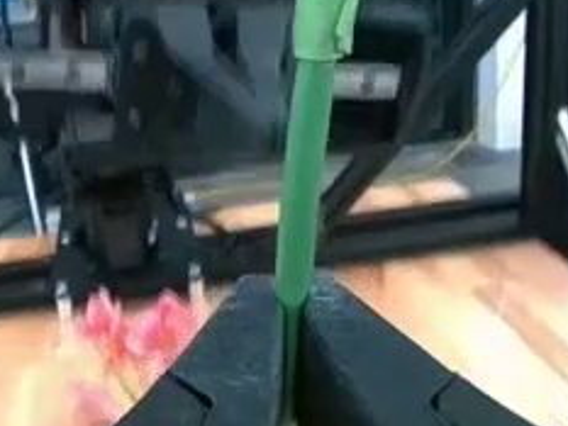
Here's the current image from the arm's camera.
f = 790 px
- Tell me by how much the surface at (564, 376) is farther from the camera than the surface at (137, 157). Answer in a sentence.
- The front-to-back separation from the surface at (137, 157) back to the surface at (564, 376) is 23.2 centimeters.
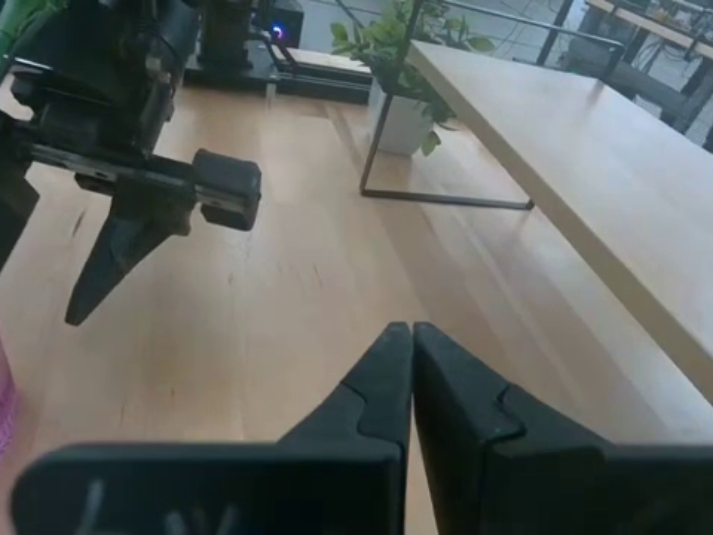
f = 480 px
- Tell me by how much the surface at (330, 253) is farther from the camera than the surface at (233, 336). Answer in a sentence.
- The front-to-back separation from the surface at (233, 336) back to the surface at (330, 253) is 8.6 centimeters.
